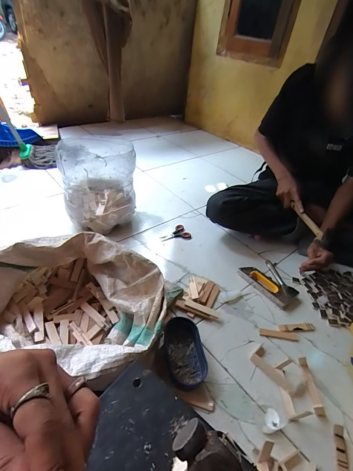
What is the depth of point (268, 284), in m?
0.803
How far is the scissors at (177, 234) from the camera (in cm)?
95.9
